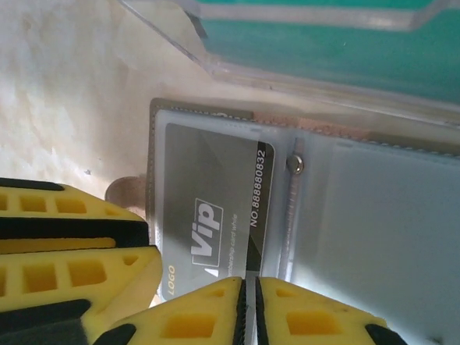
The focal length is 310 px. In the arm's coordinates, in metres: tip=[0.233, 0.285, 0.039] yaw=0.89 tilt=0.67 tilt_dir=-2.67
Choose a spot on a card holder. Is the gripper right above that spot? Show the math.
Card holder: pixel (385, 229)
Where the gripper would land: (284, 266)
Gap right in the picture ≈ 0.032 m
Gap up in the picture ≈ 0.021 m
Picture right, in the arm's axes = (cos(yaw), sin(yaw)) = (cos(0.89), sin(0.89)) = (0.629, 0.777)
Picture up, in the arm's axes = (-sin(yaw), cos(yaw)) = (-0.777, 0.629)
Move = gap right * picture right + gap up * picture up = 0.032 * (0.629, 0.777) + 0.021 * (-0.777, 0.629) = (0.004, 0.038) m
Goal = tip + move = (0.233, 0.285) + (0.004, 0.038) = (0.237, 0.323) m
Length of the move = sqrt(0.004^2 + 0.038^2) = 0.038 m
Lined up (within 0.02 m)? 0.038 >= 0.02, so no
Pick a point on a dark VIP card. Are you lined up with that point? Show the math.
Dark VIP card: pixel (217, 172)
Where the gripper would land: (284, 266)
Gap right in the picture ≈ -0.029 m
Gap up in the picture ≈ 0.032 m
Picture right, in the arm's axes = (cos(yaw), sin(yaw)) = (cos(0.89), sin(0.89)) = (0.629, 0.777)
Picture up, in the arm's axes = (-sin(yaw), cos(yaw)) = (-0.777, 0.629)
Move = gap right * picture right + gap up * picture up = -0.029 * (0.629, 0.777) + 0.032 * (-0.777, 0.629) = (-0.043, -0.002) m
Goal = tip + move = (0.233, 0.285) + (-0.043, -0.002) = (0.190, 0.283) m
Length of the move = sqrt((-0.043)^2 + (-0.002)^2) = 0.043 m
Lined up (within 0.02 m)? 0.043 >= 0.02, so no
